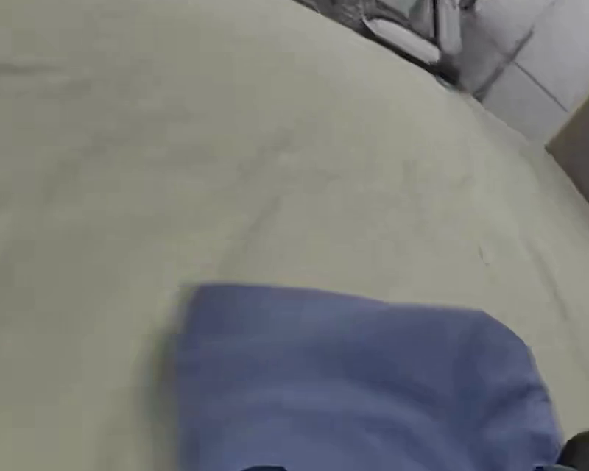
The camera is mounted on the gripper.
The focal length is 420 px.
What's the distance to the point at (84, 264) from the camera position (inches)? 8.4 inches
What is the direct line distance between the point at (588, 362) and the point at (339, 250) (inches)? 12.8 inches
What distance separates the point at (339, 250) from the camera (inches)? 12.4 inches
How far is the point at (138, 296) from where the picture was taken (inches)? 8.4 inches
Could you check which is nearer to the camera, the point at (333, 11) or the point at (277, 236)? the point at (277, 236)
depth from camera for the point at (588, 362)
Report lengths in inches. 14.6 inches
